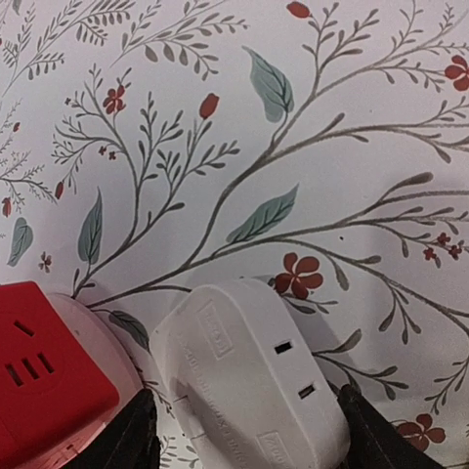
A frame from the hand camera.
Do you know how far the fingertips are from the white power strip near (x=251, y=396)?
That's about 1.3cm.
